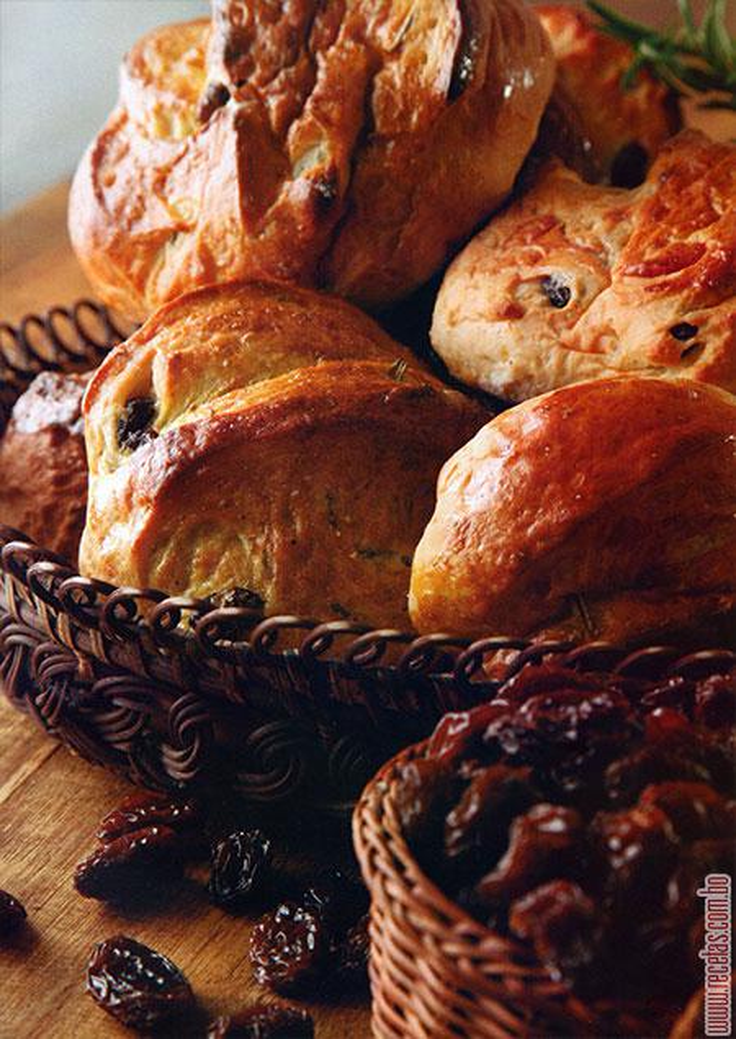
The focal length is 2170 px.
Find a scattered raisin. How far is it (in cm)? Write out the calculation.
Pixel: (130, 864)
Edge pixels: (76, 887), (179, 845)
Size in pixels = sqrt((179 - 76)^2 + (887 - 845)^2) = 111 px
True size: about 2.2 cm
Depth = focal length * true size / size in pixels = 2170 * 2.2 / 111 = 43.0 cm
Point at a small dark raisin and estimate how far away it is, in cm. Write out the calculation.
Pixel: (488, 814)
Edge pixels: (455, 859), (520, 768)
Size in pixels = sqrt((520 - 455)^2 + (859 - 768)^2) = 112 px
True size: about 1.8 cm
Depth = focal length * true size / size in pixels = 2170 * 1.8 / 112 = 34.9 cm
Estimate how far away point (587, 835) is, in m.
0.334
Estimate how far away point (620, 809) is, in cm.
33.8
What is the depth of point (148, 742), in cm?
43.7
